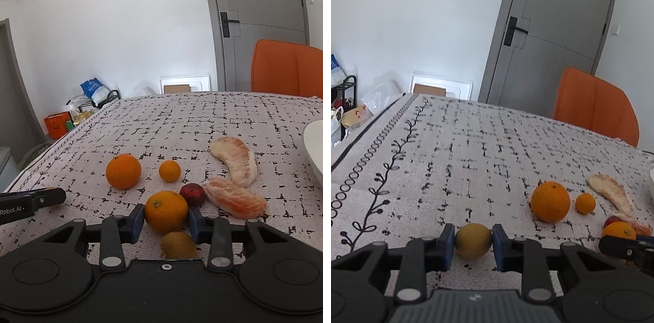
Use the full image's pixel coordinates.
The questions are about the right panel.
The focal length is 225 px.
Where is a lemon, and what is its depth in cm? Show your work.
Pixel: (473, 241)
Edges: (473, 223), (473, 260)
Span in pixels = 260 − 223 = 37 px
Real span ≈ 2.3 cm
Distance = focal length × real span ÷ span in pixels = 225 × 2.3 ÷ 37 = 14.0 cm
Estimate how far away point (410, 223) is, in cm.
17.7
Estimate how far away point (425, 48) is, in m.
1.439
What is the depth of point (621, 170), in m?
0.377
